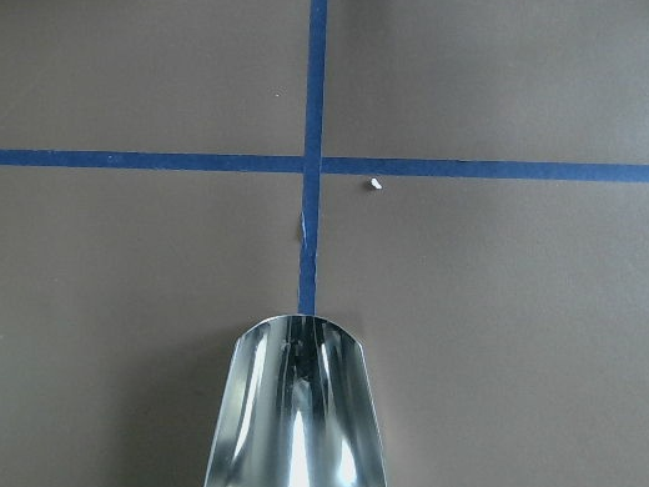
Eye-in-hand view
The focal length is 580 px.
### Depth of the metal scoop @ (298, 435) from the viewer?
Maybe 31.8 cm.

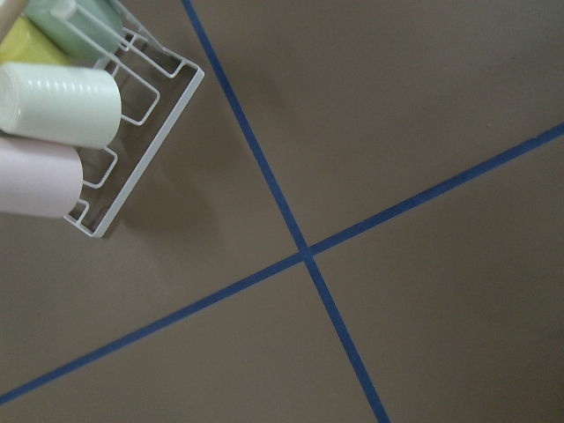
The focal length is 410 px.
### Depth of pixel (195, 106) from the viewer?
Maybe 47.3 cm.

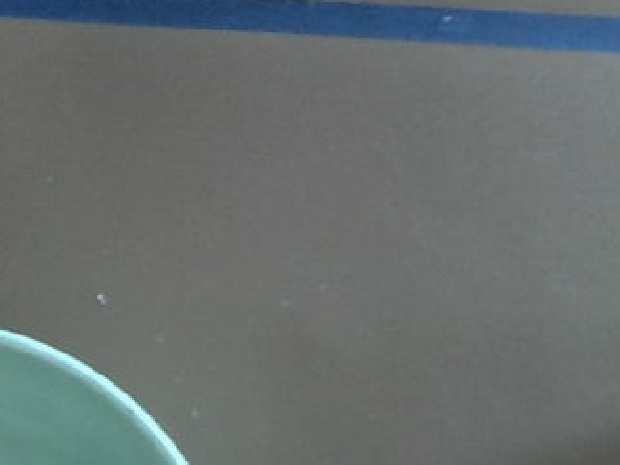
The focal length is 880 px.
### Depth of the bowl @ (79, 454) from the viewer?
Maybe 22.3 cm.

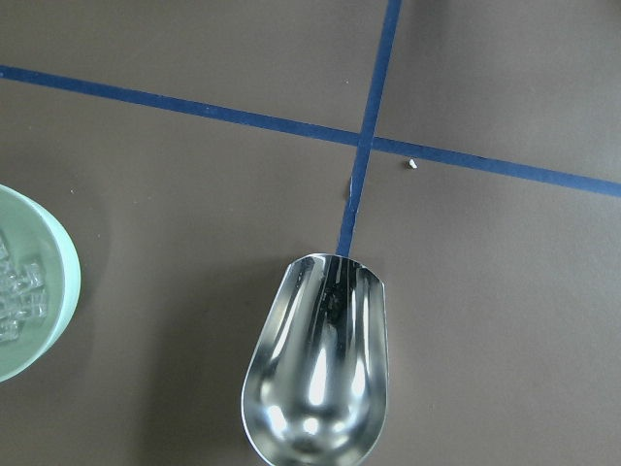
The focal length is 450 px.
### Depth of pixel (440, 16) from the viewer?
Maybe 34.2 cm.

